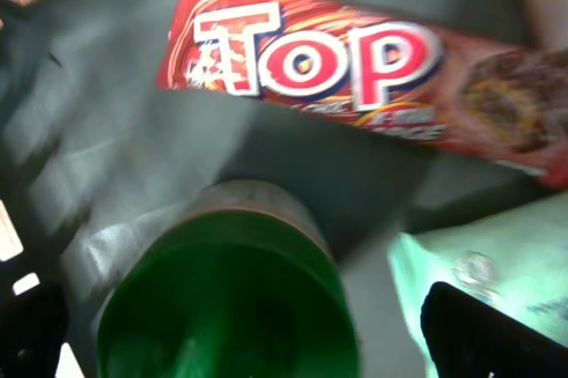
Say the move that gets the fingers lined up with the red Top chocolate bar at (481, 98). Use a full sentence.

In the plane normal to the approach direction, the tool must move to align with the red Top chocolate bar at (481, 98) by 91 mm right and 35 mm up.

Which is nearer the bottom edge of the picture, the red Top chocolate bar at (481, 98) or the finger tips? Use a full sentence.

The finger tips are nearer the bottom of the picture than the red Top chocolate bar at (481, 98).

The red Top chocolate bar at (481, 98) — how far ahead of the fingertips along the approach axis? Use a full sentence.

The along-axis distance from the fingertips to the red Top chocolate bar at (481, 98) works out to 66 mm.

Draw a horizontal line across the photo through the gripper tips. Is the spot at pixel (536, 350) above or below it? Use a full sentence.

In the photo, the spot at pixel (536, 350) is below the gripper tips.

